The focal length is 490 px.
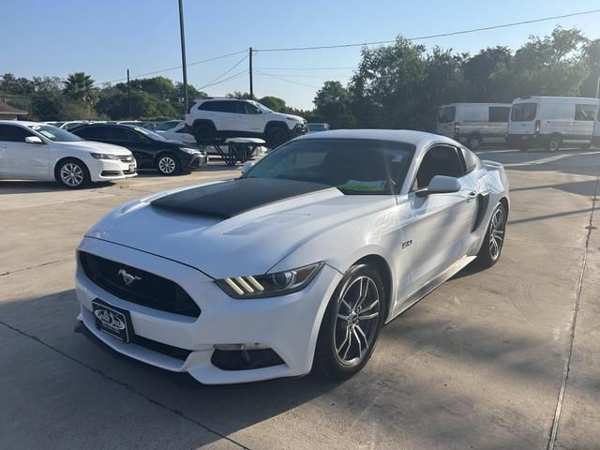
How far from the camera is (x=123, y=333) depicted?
8.68ft

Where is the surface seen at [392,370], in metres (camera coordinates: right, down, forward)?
(0.59, 0.94, 3.12)

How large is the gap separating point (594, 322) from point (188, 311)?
10.7 ft

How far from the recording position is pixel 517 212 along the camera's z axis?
8.47 m

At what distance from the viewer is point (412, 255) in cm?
344

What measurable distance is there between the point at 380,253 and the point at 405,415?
0.94m

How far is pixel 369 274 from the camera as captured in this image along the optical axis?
9.70 feet

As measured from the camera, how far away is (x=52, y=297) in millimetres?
4238

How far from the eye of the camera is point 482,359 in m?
3.29

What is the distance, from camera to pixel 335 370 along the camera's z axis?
282 centimetres

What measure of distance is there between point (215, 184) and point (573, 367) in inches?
116

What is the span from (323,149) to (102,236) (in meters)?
2.03

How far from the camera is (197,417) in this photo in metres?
2.62

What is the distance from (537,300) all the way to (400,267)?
72.9 inches

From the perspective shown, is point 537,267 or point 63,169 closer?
point 537,267

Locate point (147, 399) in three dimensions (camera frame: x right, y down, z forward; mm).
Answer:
(-866, 994, 2764)

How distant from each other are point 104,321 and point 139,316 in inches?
14.4

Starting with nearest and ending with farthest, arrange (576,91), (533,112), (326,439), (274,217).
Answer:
(326,439) → (274,217) → (533,112) → (576,91)

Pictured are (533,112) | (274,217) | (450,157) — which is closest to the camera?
(274,217)

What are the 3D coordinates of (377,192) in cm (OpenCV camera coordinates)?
(57, -24, 357)

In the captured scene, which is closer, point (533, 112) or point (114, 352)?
point (114, 352)

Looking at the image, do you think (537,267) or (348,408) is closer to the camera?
(348,408)

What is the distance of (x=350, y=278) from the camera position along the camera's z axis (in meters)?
2.78
